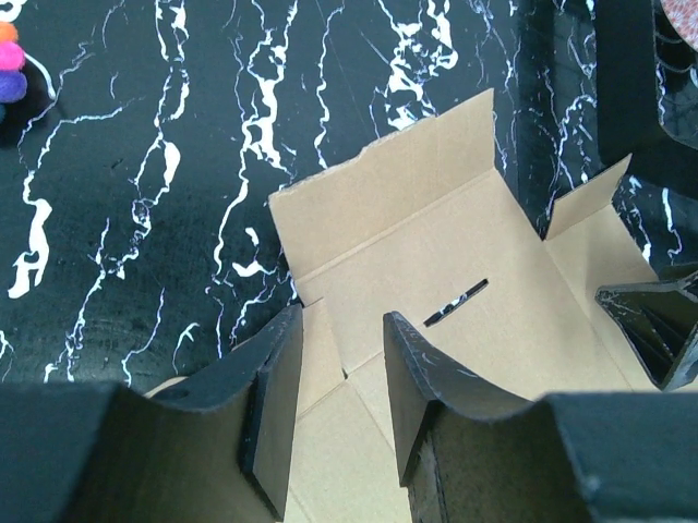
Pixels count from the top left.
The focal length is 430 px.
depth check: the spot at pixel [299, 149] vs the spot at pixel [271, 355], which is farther The spot at pixel [299, 149]
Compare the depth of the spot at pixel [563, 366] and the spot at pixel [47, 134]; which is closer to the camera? The spot at pixel [47, 134]
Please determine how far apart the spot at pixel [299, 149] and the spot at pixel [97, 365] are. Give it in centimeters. 16.9 cm
